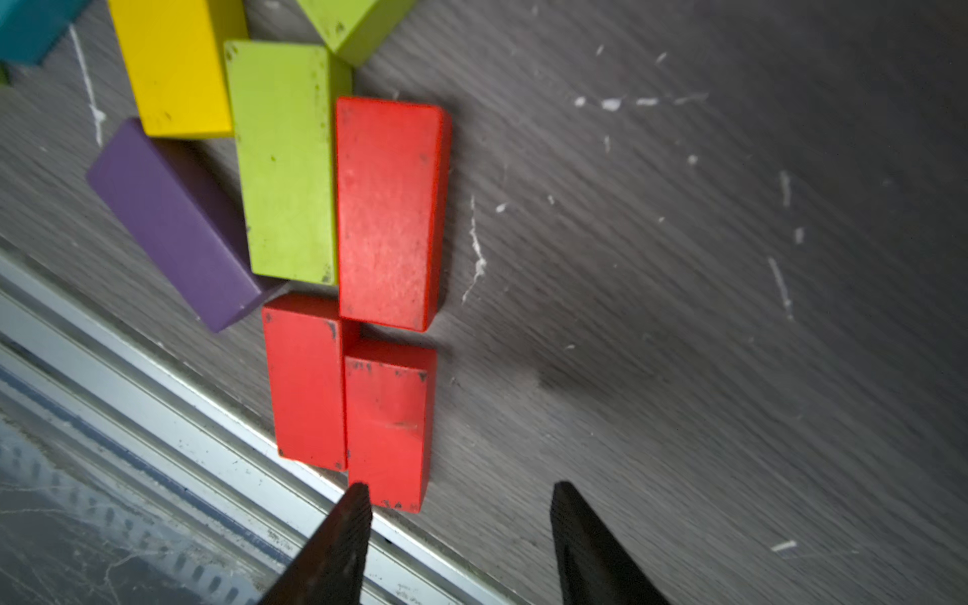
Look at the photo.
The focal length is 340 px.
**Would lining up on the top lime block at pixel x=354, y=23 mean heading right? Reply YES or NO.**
NO

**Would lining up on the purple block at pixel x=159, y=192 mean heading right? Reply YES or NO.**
NO

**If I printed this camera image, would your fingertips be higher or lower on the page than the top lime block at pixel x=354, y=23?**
In the camera image, the fingertips appear lower than the top lime block at pixel x=354, y=23.

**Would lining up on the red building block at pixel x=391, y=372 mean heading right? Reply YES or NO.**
NO

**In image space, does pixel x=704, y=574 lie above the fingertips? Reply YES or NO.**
NO.

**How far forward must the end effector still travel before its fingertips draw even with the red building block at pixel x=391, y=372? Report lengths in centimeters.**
2.7 centimeters along the approach axis.

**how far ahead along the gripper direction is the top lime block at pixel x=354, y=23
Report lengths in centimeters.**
3.7 centimeters from the fingertips.

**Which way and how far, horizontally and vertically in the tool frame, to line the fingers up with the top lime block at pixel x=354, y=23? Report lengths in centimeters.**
The gripper should go 2.8 centimeters to the left and 10.8 centimeters up.

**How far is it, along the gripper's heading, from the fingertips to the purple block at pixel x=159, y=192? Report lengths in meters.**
Around 0.043 meters to go.

